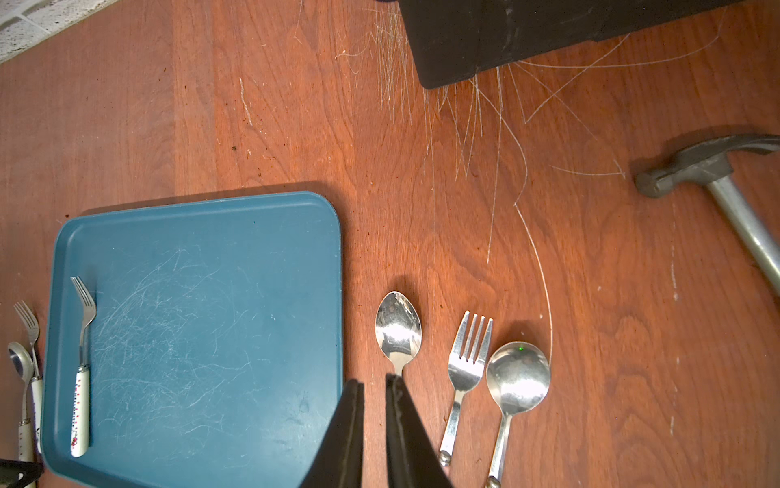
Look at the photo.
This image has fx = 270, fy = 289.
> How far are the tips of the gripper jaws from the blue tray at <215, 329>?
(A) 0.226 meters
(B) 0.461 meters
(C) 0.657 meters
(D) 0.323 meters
(A) 0.226 meters
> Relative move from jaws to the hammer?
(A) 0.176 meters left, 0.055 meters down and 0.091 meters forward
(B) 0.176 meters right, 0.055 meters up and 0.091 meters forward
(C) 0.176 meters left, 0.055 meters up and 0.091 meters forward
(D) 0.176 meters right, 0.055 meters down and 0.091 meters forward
(B) 0.176 meters right, 0.055 meters up and 0.091 meters forward
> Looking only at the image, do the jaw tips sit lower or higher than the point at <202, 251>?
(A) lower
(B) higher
(A) lower
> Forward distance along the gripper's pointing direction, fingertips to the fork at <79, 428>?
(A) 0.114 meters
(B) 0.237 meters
(A) 0.114 meters
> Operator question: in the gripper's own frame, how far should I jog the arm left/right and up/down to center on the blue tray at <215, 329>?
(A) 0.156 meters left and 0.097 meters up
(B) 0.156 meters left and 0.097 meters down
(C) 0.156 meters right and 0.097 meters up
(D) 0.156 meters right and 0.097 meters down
(B) 0.156 meters left and 0.097 meters down
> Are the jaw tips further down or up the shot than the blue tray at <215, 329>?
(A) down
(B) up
(A) down
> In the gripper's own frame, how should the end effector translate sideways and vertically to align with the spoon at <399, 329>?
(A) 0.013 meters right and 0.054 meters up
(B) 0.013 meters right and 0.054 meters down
(B) 0.013 meters right and 0.054 meters down
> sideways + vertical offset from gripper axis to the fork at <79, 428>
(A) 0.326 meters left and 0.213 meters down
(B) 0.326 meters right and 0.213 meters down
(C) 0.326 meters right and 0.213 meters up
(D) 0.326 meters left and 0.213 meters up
(A) 0.326 meters left and 0.213 meters down
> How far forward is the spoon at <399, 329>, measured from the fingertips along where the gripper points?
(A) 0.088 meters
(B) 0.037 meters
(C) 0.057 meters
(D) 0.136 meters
(A) 0.088 meters
